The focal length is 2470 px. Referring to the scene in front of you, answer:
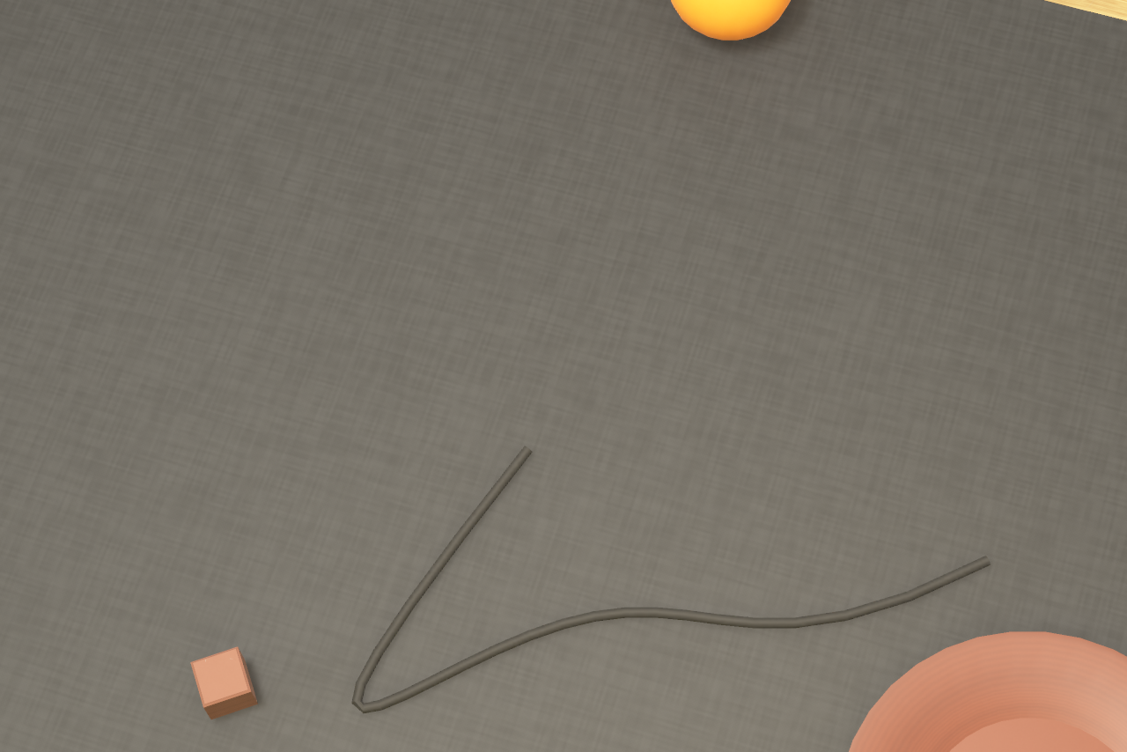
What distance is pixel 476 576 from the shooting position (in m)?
1.42

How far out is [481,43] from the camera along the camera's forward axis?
1562 millimetres

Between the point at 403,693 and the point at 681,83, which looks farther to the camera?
the point at 681,83

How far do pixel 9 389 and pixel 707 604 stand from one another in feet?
1.43

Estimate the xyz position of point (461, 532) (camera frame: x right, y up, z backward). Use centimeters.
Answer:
(-5.9, -9.0, -142.6)

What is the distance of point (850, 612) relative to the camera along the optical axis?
1397 millimetres

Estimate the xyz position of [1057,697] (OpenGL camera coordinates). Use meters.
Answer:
(0.274, -0.178, -1.370)

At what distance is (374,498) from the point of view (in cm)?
144.2

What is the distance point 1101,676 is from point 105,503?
57.9cm

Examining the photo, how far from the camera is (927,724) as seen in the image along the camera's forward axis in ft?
4.48

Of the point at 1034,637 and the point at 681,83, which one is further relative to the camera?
the point at 681,83

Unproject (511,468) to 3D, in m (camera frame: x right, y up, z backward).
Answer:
(-0.030, -0.054, -1.440)

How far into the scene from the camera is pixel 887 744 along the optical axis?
1.36 m

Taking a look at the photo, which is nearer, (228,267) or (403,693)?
(403,693)

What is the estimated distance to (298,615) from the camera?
1.42 meters

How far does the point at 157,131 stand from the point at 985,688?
2.010 ft

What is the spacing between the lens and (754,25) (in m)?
1.51

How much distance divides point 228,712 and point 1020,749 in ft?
1.45

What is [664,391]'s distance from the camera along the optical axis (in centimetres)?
146.2

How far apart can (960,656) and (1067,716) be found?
0.07m

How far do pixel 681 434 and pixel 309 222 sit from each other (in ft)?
0.88
